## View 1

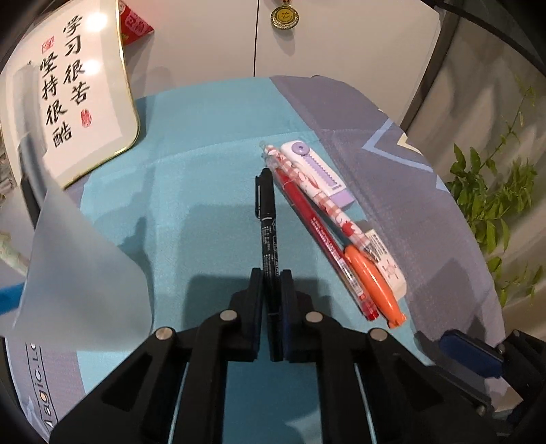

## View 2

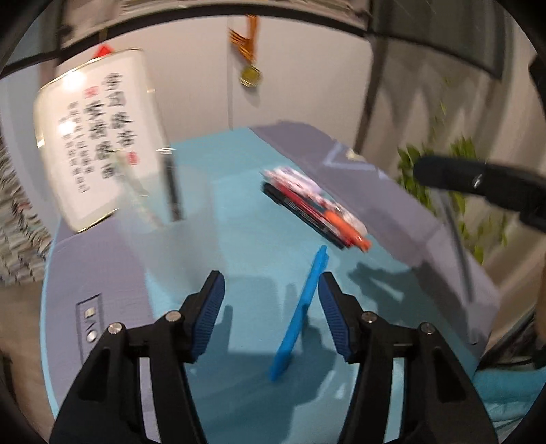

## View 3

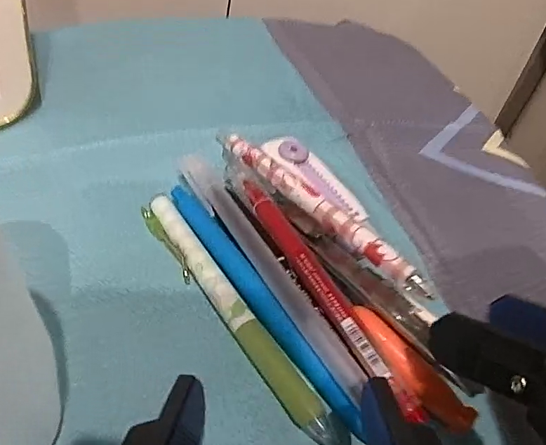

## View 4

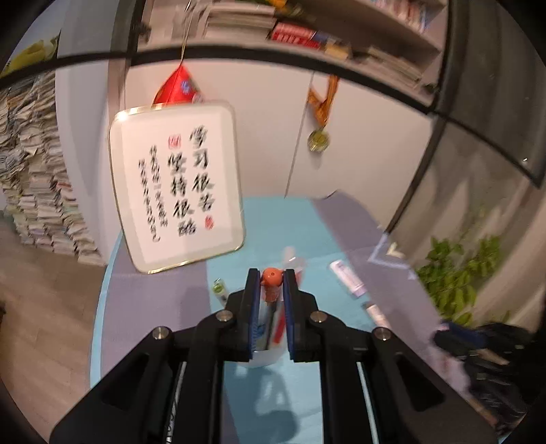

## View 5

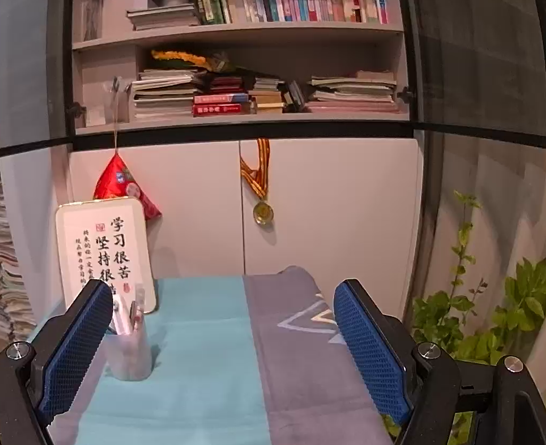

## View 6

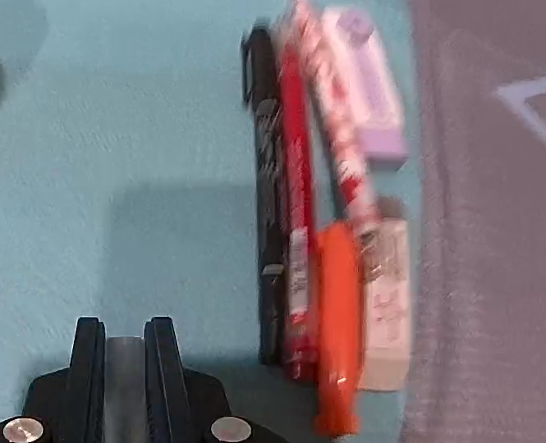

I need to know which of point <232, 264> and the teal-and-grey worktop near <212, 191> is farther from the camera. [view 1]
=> teal-and-grey worktop near <212, 191>
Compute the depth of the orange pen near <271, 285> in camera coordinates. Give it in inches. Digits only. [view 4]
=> 4.5
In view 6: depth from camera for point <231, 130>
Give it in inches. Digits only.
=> 7.2
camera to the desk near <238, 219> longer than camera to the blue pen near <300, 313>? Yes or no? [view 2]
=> Yes
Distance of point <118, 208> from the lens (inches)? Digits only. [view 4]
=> 9.1
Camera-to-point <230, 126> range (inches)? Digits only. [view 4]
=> 11.4
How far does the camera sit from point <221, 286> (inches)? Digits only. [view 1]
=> 4.8
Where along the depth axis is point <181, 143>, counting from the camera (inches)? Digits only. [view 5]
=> 32.9
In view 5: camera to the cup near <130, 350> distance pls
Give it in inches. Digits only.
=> 16.2
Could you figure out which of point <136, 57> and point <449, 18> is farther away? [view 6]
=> point <449, 18>
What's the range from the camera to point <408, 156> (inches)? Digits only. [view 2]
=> 20.1
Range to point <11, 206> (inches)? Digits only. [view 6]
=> 5.9
